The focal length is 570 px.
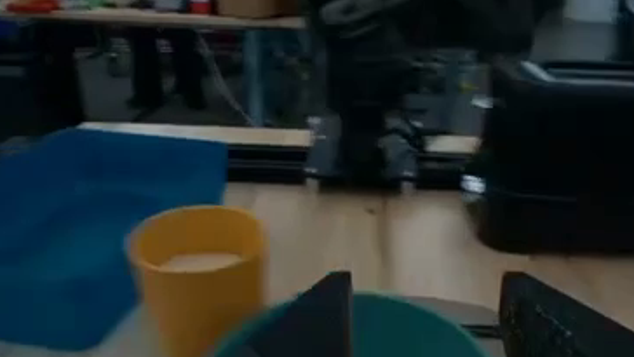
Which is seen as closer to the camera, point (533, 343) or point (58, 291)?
point (533, 343)

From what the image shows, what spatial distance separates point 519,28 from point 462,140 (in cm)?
54.7

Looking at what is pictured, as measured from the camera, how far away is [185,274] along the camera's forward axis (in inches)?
12.00

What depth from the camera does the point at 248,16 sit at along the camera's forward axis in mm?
2645

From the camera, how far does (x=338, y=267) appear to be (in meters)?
0.499

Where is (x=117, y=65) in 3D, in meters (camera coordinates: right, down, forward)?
(-1.376, -0.788, 4.172)

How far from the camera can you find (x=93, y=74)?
13.518 feet

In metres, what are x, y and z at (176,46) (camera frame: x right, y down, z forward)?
(-0.833, -0.798, 3.575)

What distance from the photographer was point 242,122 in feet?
11.425

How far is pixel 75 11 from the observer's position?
2768mm

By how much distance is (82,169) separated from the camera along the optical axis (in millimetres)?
655

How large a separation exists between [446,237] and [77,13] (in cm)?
264.1

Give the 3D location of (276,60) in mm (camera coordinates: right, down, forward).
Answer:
(-224, -682, 3349)

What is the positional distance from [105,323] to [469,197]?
35.3 centimetres

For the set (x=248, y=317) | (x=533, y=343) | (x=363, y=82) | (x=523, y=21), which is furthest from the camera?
(x=363, y=82)

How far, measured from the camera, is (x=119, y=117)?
137.64 inches

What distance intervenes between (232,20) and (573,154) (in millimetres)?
2341

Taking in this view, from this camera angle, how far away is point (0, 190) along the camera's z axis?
562mm

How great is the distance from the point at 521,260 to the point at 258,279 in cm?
28.1

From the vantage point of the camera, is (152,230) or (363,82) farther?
(363,82)

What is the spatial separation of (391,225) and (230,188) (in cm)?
19.3

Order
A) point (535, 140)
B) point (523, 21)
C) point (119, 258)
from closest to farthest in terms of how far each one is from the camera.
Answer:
point (523, 21)
point (119, 258)
point (535, 140)
